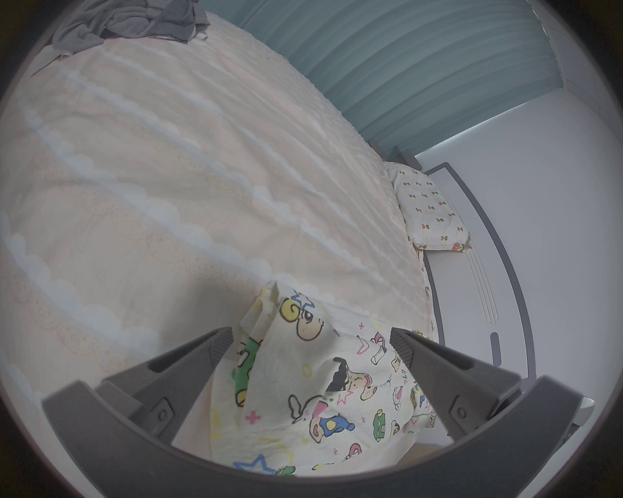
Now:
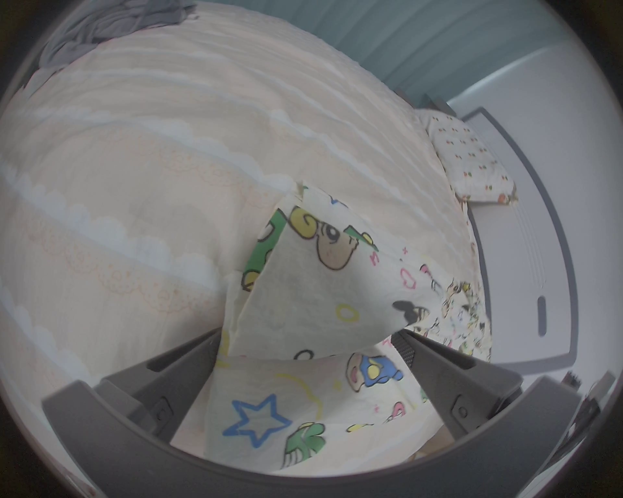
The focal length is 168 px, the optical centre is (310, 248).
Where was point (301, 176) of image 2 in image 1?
[277, 261]
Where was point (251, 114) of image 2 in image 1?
[236, 192]
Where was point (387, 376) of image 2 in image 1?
[342, 427]
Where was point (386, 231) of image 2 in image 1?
[346, 304]
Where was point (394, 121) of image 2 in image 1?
[364, 180]
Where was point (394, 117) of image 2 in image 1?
[364, 175]
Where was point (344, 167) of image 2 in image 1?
[314, 247]
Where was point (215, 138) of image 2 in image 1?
[200, 224]
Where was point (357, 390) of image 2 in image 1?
[319, 441]
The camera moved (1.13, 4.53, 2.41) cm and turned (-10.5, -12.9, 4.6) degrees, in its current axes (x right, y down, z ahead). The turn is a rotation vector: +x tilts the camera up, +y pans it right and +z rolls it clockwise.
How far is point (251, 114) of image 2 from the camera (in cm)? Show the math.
In image 1: (236, 192)
Lens distortion: too large to triangulate
Depth by eye ≈ 12.0 cm
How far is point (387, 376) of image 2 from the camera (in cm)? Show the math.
In image 1: (342, 427)
Lens distortion: too large to triangulate
Depth by eye ≈ 10.2 cm
